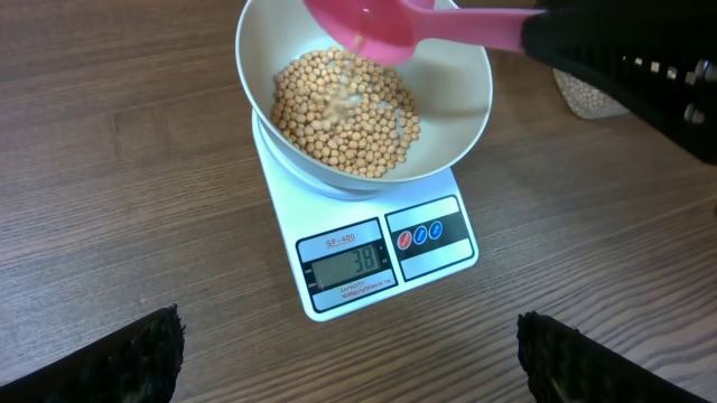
From the fingertips, how would one move along the gripper's axes to arrive at the white bowl at pixel x=446, y=72?
67 mm to the right, then 39 mm up, then 226 mm forward.
Whether the pink scoop at pixel x=392, y=22 is to the gripper's right. True or false?
True.
How far is the pink scoop at pixel x=392, y=22 displaced vertically from the end effector's aim, in the end effector frame?
73 mm up.
